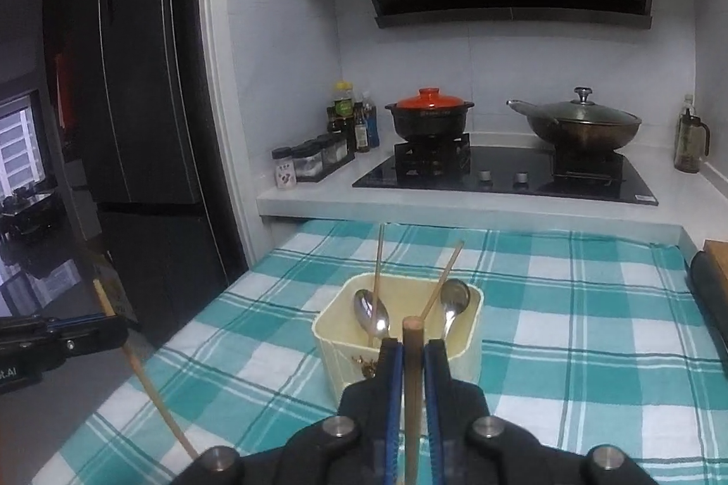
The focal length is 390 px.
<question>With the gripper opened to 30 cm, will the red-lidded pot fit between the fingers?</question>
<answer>Yes</answer>
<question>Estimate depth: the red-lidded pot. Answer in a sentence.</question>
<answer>It's roughly 97.6 cm from the lens.</answer>
